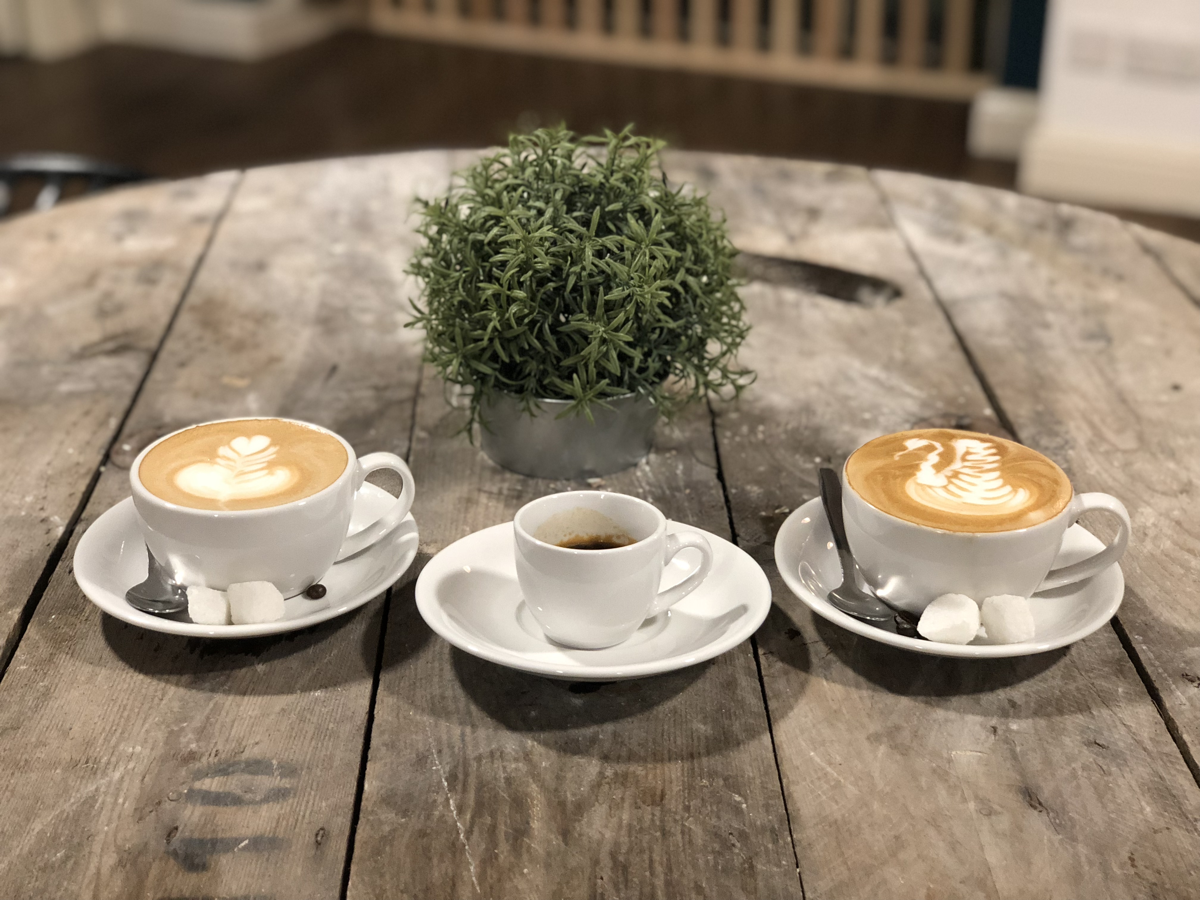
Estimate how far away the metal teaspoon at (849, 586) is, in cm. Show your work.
Edge pixels: (819, 468), (914, 636)
Actual size parallel to the image plane ≈ 12.1 cm
Apparent size = √((914 − 819)² + (636 − 468)²) = 193 px
Focal length ≈ 1190 px
Distance = focal length × actual size ÷ apparent size = 1190 × 12.1 ÷ 193 = 74.6 cm
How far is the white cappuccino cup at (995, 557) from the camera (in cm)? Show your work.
Edge pixels: (843, 523), (1128, 541)
Actual size parallel to the image plane ≈ 17.3 cm
Apparent size = √((1128 − 843)² + (541 − 523)²) = 286 px
Distance = focal length × actual size ÷ apparent size = 1190 × 17.3 ÷ 286 = 72.0 cm
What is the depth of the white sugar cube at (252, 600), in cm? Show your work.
Edge pixels: (229, 602), (284, 602)
Actual size parallel to the image plane ≈ 3.3 cm
Apparent size = 284 − 229 = 55 px
Distance = focal length × actual size ÷ apparent size = 1190 × 3.3 ÷ 55 = 71.4 cm
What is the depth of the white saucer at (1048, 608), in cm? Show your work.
Edge pixels: (774, 560), (1123, 595)
Actual size parallel to the image plane ≈ 22.4 cm
Apparent size = √((1123 − 774)² + (595 − 560)²) = 351 px
Distance = focal length × actual size ÷ apparent size = 1190 × 22.4 ÷ 351 = 75.9 cm
